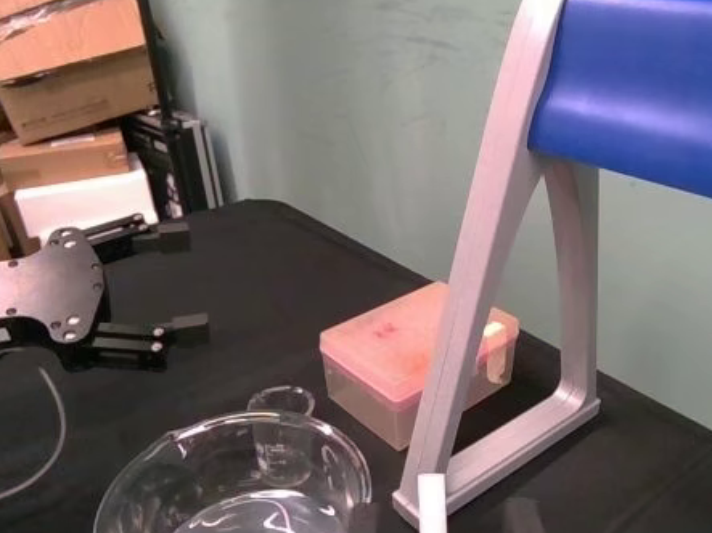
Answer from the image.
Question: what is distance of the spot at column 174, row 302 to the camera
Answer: About 59.8 centimetres.

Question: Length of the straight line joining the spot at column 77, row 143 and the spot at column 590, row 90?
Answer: Roughly 161.1 centimetres in a straight line.

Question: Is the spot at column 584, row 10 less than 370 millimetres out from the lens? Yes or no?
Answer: yes

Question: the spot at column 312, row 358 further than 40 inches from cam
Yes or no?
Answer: no

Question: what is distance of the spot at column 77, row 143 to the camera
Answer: It's roughly 164.4 centimetres from the lens.

